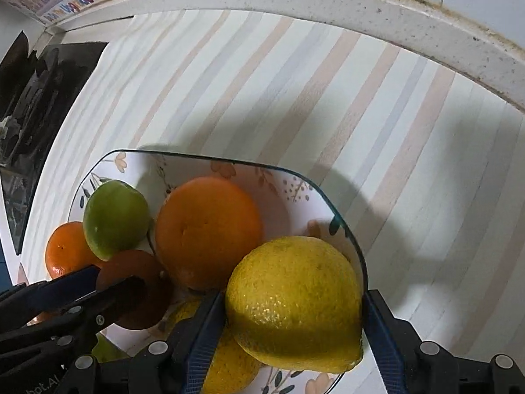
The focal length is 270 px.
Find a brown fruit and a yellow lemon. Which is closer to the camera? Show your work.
Brown fruit: pixel (132, 262), depth ≈ 14.6 cm
Yellow lemon: pixel (293, 294), depth ≈ 9.7 cm
Compare the depths: 9.7 < 14.6
Closer to the camera: yellow lemon
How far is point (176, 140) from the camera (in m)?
0.211
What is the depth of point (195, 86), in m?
0.215
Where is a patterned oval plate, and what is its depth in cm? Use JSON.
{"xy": [293, 206], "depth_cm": 15.7}
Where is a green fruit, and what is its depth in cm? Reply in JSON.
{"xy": [117, 216], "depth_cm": 15.7}
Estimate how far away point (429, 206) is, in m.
0.154
